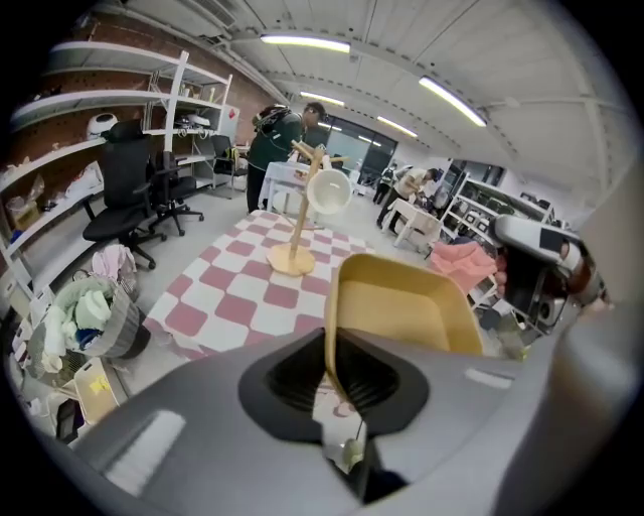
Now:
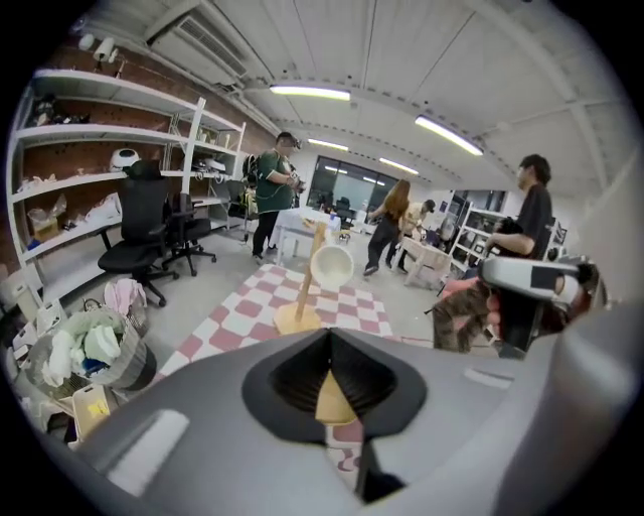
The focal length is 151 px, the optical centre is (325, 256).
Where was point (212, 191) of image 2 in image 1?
[196, 149]
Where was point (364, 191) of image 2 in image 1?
[359, 151]
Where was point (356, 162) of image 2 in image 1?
[352, 119]
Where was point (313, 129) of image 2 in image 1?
[306, 82]
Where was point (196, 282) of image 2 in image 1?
[185, 241]
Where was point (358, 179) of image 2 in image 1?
[353, 138]
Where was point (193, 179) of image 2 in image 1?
[176, 137]
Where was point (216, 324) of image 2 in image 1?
[207, 263]
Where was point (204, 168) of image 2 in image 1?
[188, 124]
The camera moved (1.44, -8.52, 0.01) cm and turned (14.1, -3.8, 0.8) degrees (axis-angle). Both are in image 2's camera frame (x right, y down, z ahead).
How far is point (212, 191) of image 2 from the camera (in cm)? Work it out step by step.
In image 1: (196, 149)
Lens distortion: too large to triangulate
Estimated depth ≈ 237.8 cm
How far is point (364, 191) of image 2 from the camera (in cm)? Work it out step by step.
In image 1: (359, 151)
Lens distortion: too large to triangulate
Estimated depth ≈ 562.6 cm
